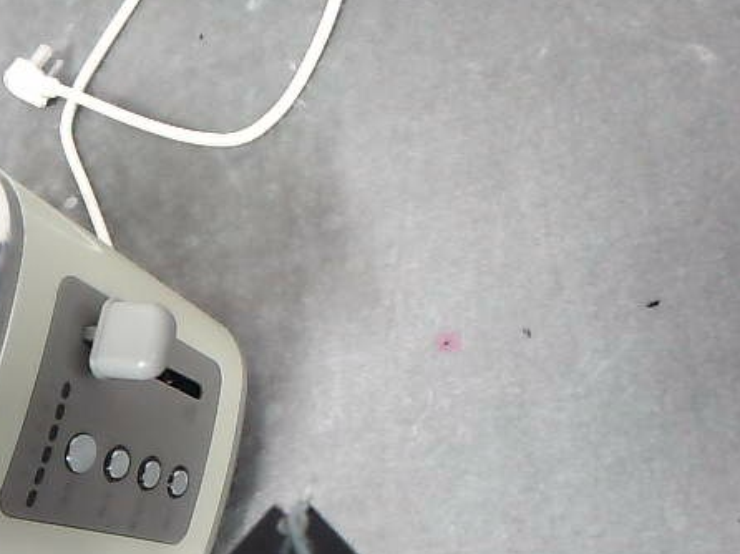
How much space is there between your fingertips and the button at pixel (80, 456)? I need it in millimeters.
The gap is 152 mm.
How far in the gripper's pointing direction does the toaster at pixel (2, 415) lie beyond the fingertips? I need it in millimeters.
Something like 99 mm.
Please check if the fingers are aligned to the toaster at pixel (2, 415) within 50 mm.
no
